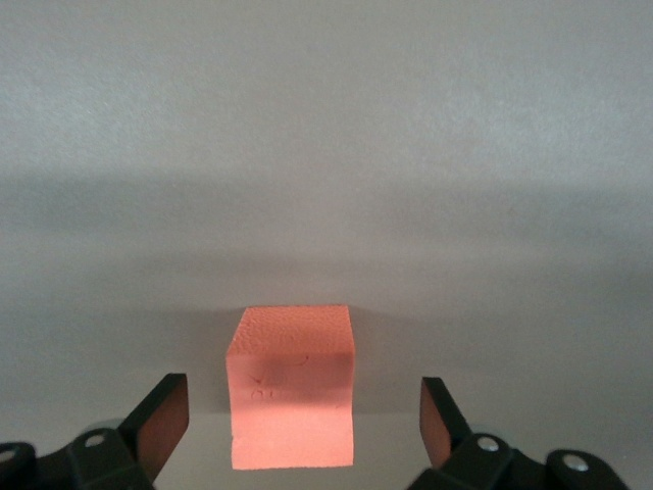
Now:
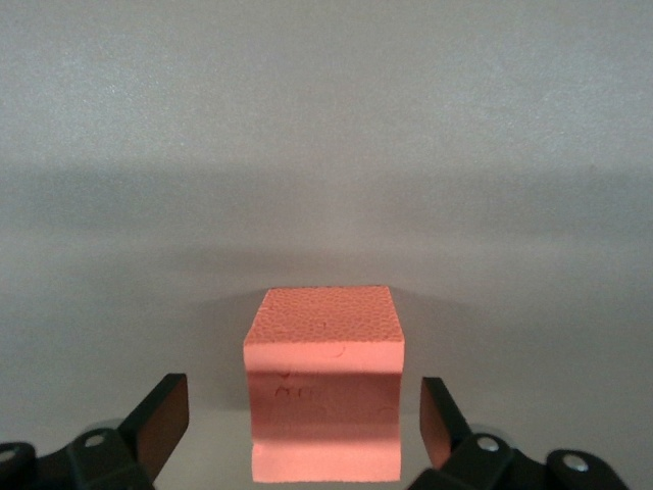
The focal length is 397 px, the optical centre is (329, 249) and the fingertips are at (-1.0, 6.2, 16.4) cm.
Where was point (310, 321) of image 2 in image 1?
[280, 335]
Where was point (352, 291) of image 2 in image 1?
[317, 309]
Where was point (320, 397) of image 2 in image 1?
[288, 397]
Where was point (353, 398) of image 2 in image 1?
[315, 399]
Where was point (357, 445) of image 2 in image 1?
[318, 437]
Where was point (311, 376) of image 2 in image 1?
[281, 380]
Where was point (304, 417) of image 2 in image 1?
[275, 414]
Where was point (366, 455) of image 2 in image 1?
[326, 446]
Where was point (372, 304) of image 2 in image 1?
[333, 321]
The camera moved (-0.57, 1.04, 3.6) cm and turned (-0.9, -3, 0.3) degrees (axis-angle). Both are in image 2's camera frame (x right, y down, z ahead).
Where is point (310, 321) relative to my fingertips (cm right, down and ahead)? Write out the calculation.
In image 1: (280, 335)
Lens distortion: small
Without the rotation = (280, 335) rotated by (0.9, 3, -0.3) degrees = (302, 328)
Shift in x = 302 - 310 = -8 px, too small to triangulate
Depth by eye ~ 15.9 cm
Right of the camera = (x - centre x) * depth / focal length = (310 - 329) * 15.9 / 397 = -0.8 cm
Down from the camera = (y - centre y) * depth / focal length = (321 - 249) * 15.9 / 397 = 2.9 cm
Offset = (right, down, depth) - fingertips = (-0.8, 2.9, 15.9) - (-1.0, 6.2, 16.4) = (0.2, -3.3, -0.5) cm
Between the fingers? no
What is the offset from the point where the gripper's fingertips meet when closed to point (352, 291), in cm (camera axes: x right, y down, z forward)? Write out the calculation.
In image 1: (317, 309)
Lens distortion: small
Without the rotation = (317, 309) rotated by (0.9, 3, -0.3) degrees = (338, 303)
Shift in x = 338 - 352 = -14 px
Pixels from centre = 338 - 329 = 9 px
Depth = (focal length * move right - pixels from centre * move ahead) / shift = (397 * (-0.57) - 9 * 3.6) / (-14) = (-226.29 - 32.4) / (-14) = -258.69 / (-14) = 18.5 cm
Right of the camera = (x - centre x) * depth / focal length = (352 - 329) * 18.5 / 397 = 1.1 cm
Down from the camera = (y - centre y) * depth / focal length = (291 - 249) * 18.5 / 397 = 2.0 cm
Offset = (right, down, depth) - fingertips = (1.1, 2.0, 18.5) - (-1.0, 6.2, 16.4) = (2.1, -4.2, 2.1) cm
Between the fingers? no
